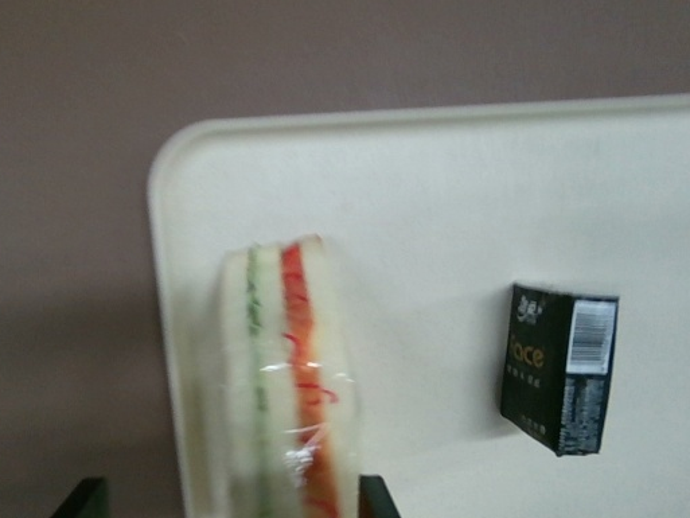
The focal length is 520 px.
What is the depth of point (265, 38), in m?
0.26
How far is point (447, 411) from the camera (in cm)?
28.1
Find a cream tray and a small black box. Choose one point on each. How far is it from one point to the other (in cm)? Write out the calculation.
Cream tray: pixel (479, 199), depth ≈ 27.5 cm
Small black box: pixel (560, 367), depth ≈ 22.7 cm
Gap across the image ≈ 8.4 cm
Depth gap = 27.5 − 22.7 = 4.8 cm
Distance = √(gap across the image² + depth gap²) = √(8.4² + 4.8²) = 9.7 cm
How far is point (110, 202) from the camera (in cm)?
25.4
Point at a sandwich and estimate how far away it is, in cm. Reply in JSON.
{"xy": [283, 401], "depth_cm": 19.1}
